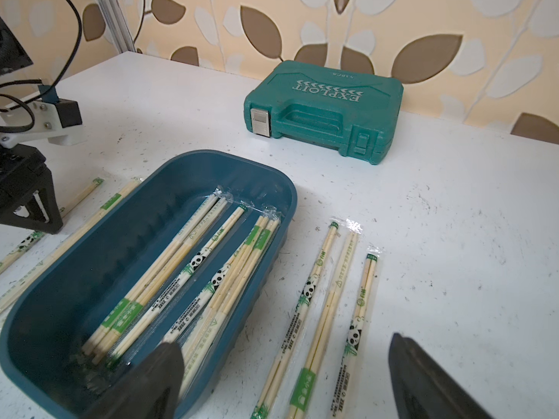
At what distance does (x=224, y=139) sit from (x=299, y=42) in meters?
0.279

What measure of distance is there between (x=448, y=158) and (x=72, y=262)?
515 millimetres

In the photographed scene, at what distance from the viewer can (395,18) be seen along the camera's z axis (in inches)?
18.18

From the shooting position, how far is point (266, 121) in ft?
1.407

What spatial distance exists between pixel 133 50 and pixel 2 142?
619 mm

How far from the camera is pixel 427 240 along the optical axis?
0.315 metres

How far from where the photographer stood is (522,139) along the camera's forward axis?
45.6 centimetres

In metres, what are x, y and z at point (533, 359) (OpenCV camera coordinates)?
(0.231, 0.128, 0.230)

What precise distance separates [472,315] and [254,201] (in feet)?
0.860

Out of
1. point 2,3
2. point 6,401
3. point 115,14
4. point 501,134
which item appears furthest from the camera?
point 115,14

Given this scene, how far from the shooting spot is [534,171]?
40.0 cm

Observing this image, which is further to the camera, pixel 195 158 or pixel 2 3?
pixel 2 3

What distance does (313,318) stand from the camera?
0.254m

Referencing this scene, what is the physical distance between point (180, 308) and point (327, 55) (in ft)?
1.749

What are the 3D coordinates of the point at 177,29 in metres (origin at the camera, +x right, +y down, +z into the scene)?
(-0.255, -0.420, 0.644)

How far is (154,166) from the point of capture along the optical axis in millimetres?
407

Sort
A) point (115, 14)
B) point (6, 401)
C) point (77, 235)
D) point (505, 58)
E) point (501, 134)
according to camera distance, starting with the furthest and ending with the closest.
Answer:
1. point (115, 14)
2. point (501, 134)
3. point (505, 58)
4. point (77, 235)
5. point (6, 401)

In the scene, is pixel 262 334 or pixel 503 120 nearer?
pixel 262 334

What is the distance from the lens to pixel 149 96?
559mm

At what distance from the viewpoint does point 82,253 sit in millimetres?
234

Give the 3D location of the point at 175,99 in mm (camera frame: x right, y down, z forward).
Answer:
(-220, -217, 545)

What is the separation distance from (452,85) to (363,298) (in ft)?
1.460

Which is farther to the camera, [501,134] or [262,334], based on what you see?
[501,134]
